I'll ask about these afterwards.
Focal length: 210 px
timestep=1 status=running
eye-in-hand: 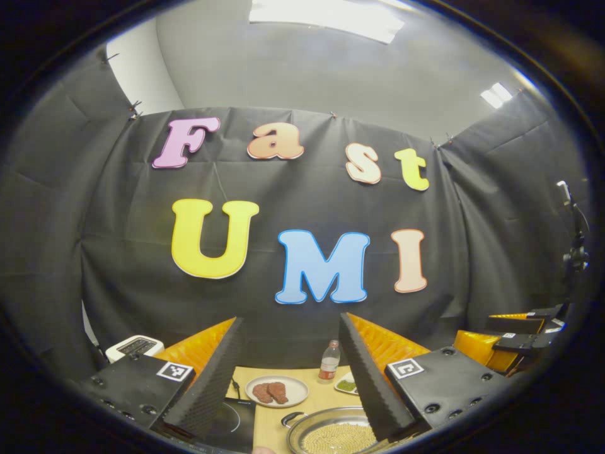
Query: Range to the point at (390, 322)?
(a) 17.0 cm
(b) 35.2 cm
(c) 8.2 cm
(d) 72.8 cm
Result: d
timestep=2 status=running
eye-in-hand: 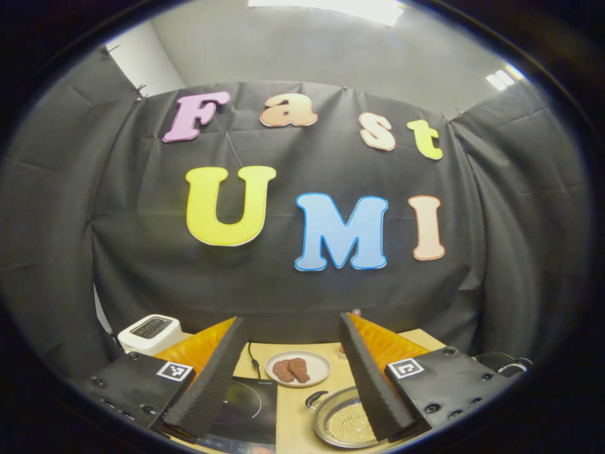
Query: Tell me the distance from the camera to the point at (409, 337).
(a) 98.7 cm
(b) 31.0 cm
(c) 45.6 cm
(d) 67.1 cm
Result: d
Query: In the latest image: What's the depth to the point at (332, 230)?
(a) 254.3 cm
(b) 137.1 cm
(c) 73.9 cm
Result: c
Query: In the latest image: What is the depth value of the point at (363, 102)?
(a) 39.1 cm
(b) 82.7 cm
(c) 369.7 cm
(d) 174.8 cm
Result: b
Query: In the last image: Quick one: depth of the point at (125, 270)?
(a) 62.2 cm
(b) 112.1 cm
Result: a
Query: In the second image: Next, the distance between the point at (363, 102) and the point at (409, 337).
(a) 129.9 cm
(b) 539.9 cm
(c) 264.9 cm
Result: a
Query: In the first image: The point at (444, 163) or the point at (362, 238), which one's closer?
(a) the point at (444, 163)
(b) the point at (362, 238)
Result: b
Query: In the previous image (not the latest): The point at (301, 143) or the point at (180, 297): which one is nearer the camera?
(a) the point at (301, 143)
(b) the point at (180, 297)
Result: b
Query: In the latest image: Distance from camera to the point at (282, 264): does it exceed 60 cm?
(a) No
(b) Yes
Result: b
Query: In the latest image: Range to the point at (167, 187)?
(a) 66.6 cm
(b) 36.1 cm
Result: a
